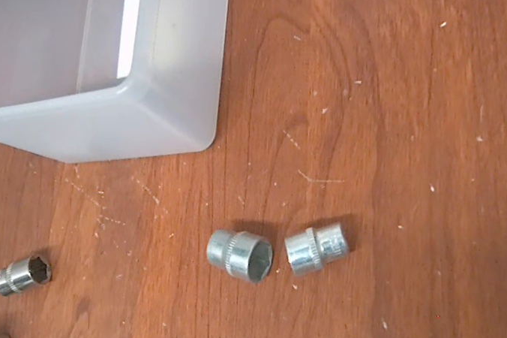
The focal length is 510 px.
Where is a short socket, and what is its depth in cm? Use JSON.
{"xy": [239, 252], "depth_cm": 20.3}
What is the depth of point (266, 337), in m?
0.21
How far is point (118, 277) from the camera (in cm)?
24.8
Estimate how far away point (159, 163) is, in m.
0.25
